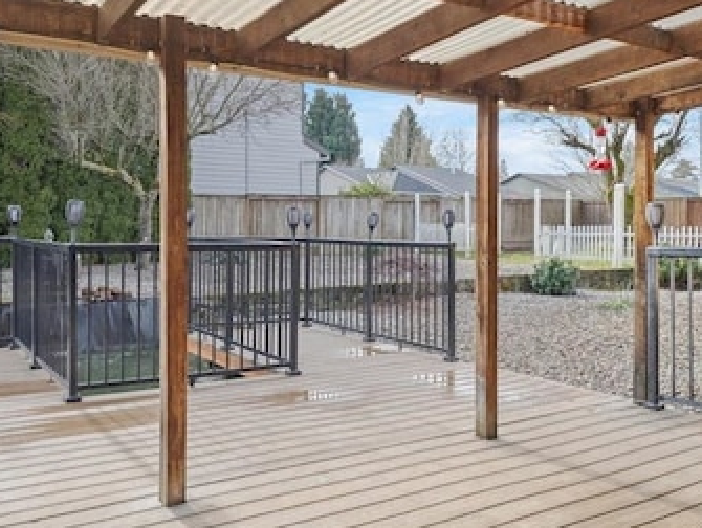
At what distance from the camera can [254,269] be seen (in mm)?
5760

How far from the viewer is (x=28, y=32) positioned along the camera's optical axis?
298cm

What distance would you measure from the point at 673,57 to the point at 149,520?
3.37m

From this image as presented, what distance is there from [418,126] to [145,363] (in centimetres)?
3246

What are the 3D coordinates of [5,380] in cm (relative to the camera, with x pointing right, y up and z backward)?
(-262, -87, -526)

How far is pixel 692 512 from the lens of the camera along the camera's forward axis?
310cm

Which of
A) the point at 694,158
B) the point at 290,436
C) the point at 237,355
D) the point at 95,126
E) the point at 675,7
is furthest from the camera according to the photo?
the point at 694,158

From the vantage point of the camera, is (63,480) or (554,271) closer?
(63,480)

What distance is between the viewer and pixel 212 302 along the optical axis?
6.48m

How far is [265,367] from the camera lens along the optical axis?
5.76m

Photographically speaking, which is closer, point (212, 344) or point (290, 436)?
point (290, 436)

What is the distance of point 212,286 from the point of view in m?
6.35

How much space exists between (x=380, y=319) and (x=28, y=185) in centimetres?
750

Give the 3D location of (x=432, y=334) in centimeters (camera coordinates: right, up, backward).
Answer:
(95, -82, -835)

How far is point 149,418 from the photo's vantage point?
14.4ft

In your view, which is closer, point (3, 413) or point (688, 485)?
point (688, 485)

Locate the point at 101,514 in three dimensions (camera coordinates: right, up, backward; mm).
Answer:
(-1059, -1057, -2984)

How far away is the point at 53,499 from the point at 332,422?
175 centimetres

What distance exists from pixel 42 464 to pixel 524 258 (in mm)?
15083

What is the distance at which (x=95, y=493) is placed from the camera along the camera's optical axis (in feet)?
10.5

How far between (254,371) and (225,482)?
7.62 feet

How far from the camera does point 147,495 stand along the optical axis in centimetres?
320

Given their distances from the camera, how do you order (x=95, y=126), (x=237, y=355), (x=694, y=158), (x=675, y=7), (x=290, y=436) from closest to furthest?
(x=675, y=7) < (x=290, y=436) < (x=237, y=355) < (x=95, y=126) < (x=694, y=158)
